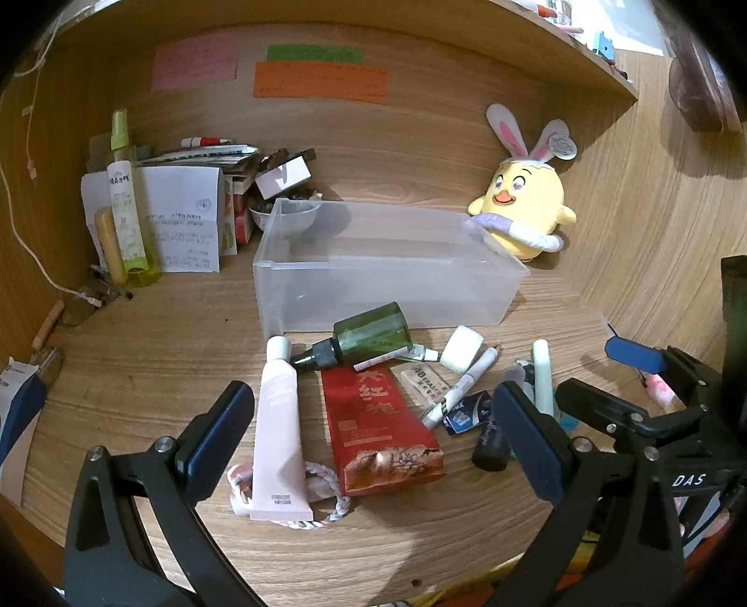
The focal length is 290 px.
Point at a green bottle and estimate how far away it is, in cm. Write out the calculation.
Location: (372, 334)
Opposite edges: (341, 320), (355, 364)
Size in the image = sqrt((355 - 341)^2 + (364 - 320)^2) = 46 px
Actual size ≈ 3.4 cm
Depth = focal length * actual size / size in the image = 290 * 3.4 / 46 = 21.4 cm
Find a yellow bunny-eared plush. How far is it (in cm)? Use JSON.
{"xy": [525, 193], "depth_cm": 37.6}
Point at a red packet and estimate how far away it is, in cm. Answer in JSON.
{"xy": [382, 448], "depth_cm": 13.5}
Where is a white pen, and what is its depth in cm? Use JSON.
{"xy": [486, 361], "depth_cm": 22.1}
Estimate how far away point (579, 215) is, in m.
0.383
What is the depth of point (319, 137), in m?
0.388
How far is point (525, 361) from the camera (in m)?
0.246
